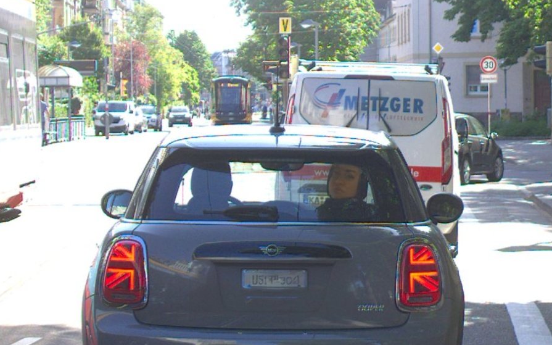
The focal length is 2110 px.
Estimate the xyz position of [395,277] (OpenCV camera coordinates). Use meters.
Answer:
(0.51, 0.44, 8.96)

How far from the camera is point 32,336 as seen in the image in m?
14.2

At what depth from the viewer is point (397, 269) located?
8931mm

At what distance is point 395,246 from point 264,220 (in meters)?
0.57

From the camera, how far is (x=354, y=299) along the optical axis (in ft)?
29.4

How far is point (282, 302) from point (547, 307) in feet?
27.0

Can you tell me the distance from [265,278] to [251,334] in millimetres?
248

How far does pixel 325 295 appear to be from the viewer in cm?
901

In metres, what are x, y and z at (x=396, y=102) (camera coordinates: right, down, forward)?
(1.23, -0.71, 21.52)

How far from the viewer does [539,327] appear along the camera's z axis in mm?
15331

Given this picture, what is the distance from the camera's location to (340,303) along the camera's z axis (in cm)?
901

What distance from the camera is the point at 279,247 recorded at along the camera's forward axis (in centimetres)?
897

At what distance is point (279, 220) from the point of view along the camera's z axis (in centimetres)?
902

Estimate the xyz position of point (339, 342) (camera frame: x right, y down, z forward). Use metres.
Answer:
(0.27, 0.71, 8.88)

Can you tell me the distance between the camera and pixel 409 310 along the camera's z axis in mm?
8582
